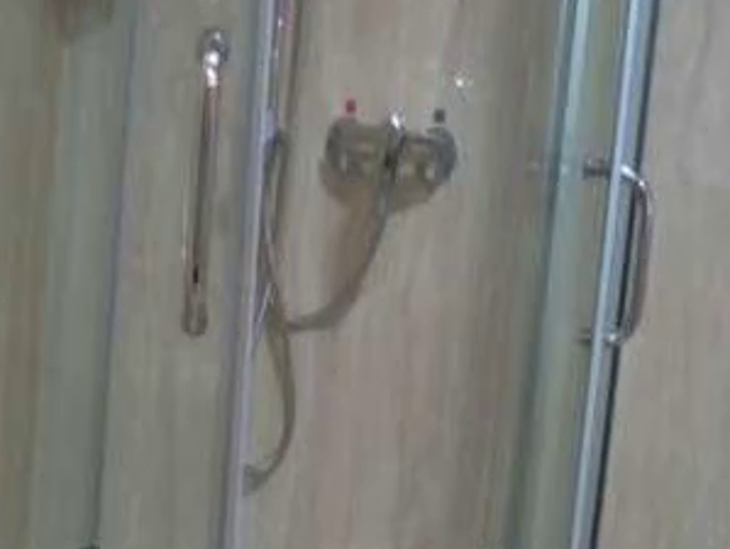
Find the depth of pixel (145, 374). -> 51.6 cm, roughly.
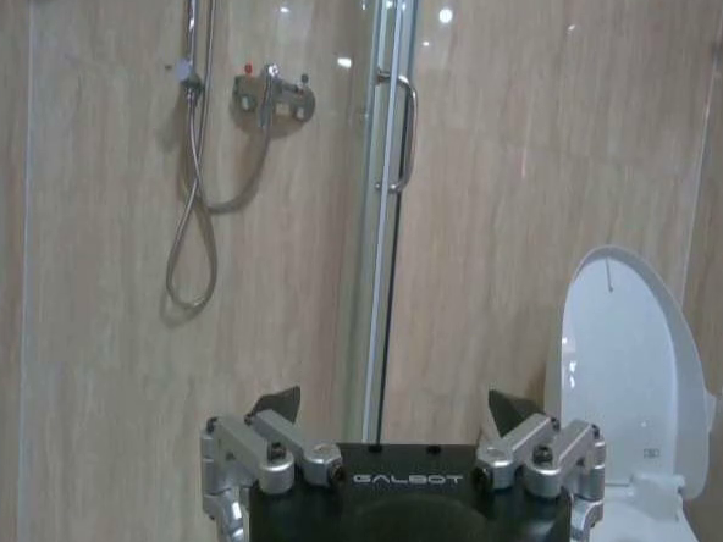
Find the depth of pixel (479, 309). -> 112.2 cm, roughly.
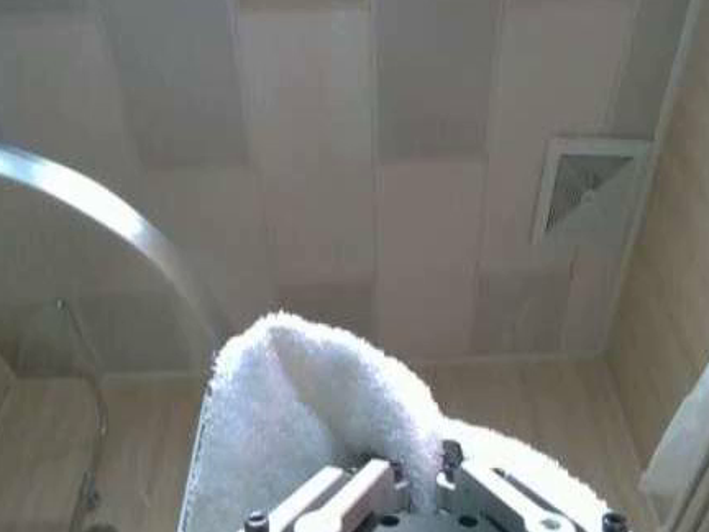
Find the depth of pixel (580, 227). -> 145.3 cm, roughly.
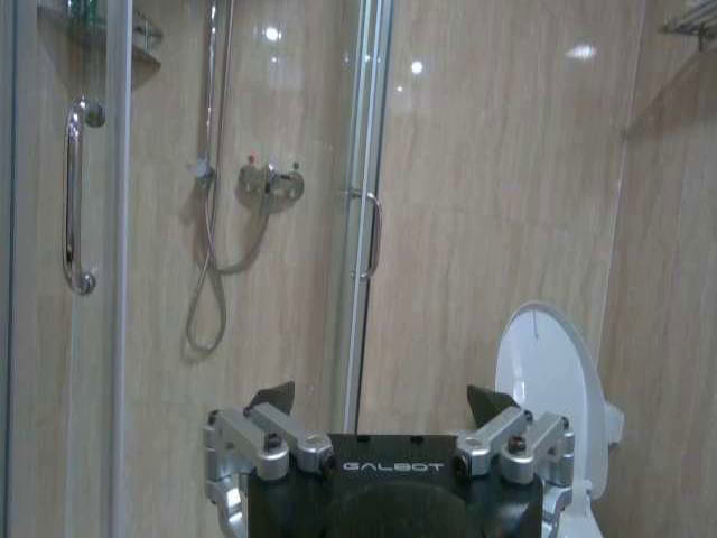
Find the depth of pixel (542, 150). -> 138.7 cm, roughly.
